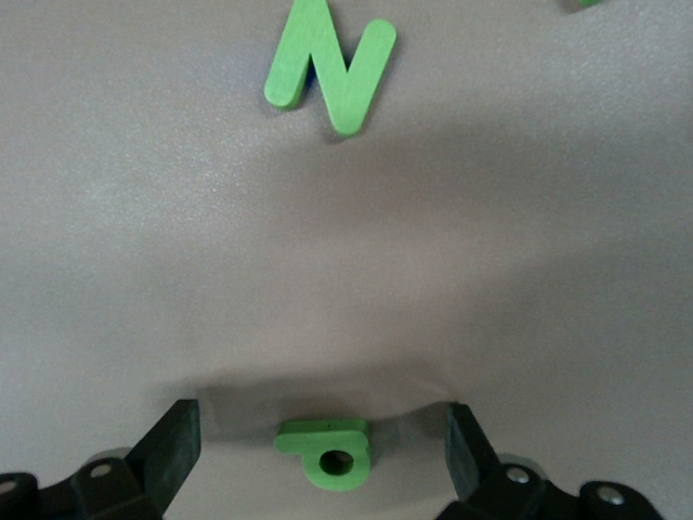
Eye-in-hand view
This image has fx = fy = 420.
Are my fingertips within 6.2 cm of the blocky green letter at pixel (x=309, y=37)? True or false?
false

